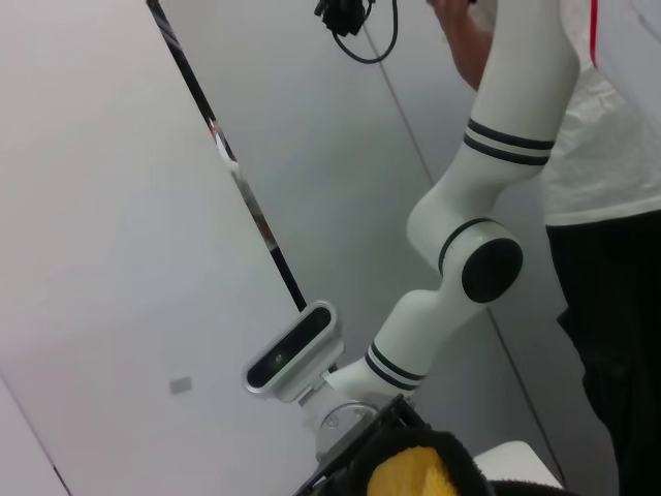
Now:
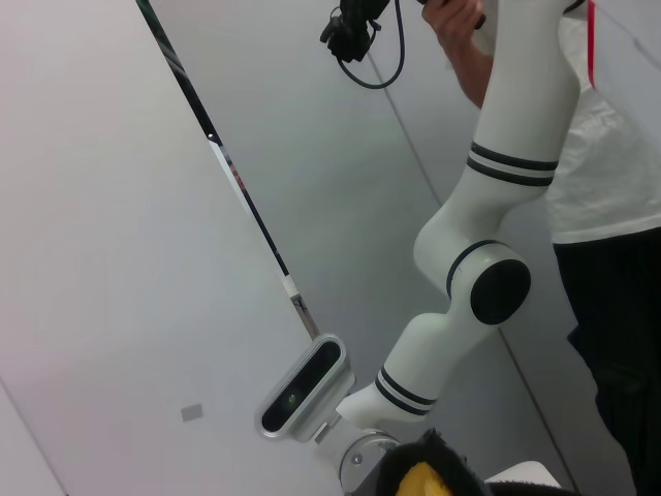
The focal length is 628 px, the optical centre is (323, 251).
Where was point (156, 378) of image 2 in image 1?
[145, 352]
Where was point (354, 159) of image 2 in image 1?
[349, 136]
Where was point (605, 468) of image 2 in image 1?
[589, 449]
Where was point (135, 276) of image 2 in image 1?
[125, 249]
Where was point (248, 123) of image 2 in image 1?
[242, 97]
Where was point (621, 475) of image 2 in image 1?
[604, 456]
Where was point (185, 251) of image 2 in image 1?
[176, 225]
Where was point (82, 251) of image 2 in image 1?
[71, 222]
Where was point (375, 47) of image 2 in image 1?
[370, 20]
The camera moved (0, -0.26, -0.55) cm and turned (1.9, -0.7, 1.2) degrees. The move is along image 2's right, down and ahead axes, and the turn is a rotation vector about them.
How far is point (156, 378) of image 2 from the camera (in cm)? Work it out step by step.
Same point in image 1: (145, 352)
Lens distortion: small
Corrected for the turn = (145, 352) rotated by (-1.9, 0.7, -1.2) degrees = (155, 377)
Parallax in x = 155 - 156 = -1 px, too small to triangulate
Depth by eye ~ 84.9 cm
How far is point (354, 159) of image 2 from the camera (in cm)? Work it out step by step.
Same point in image 1: (349, 136)
Lens distortion: small
Corrected for the turn = (349, 136) rotated by (-1.9, 0.7, -1.2) degrees = (354, 157)
Parallax in y = 157 - 159 = -2 px, too small to triangulate
Depth by eye ~ 137.7 cm
